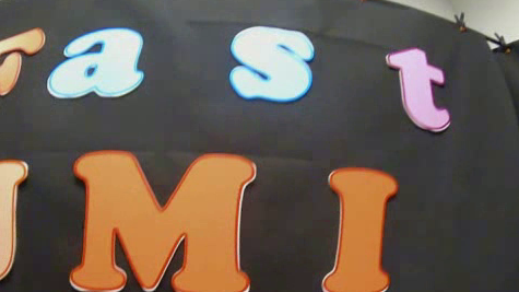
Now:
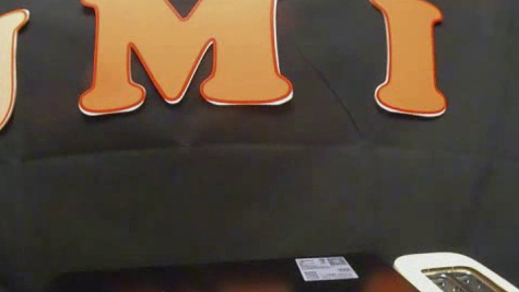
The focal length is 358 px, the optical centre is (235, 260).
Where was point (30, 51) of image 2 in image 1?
[28, 209]
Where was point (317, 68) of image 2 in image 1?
[273, 259]
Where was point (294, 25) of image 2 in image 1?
[256, 217]
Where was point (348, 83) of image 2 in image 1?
[299, 271]
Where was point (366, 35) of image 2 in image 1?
[321, 221]
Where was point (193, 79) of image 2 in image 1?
[166, 271]
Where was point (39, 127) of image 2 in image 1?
[35, 285]
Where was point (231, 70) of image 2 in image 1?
[198, 265]
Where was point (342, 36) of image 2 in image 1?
[299, 227]
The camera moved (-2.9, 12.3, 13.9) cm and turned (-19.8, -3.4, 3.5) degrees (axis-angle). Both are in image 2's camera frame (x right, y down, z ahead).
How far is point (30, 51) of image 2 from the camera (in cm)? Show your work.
In image 1: (28, 209)
Lens distortion: too large to triangulate
Depth ≈ 45.2 cm
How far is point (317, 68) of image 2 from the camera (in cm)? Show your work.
In image 1: (273, 259)
Lens distortion: too large to triangulate
Depth ≈ 49.4 cm
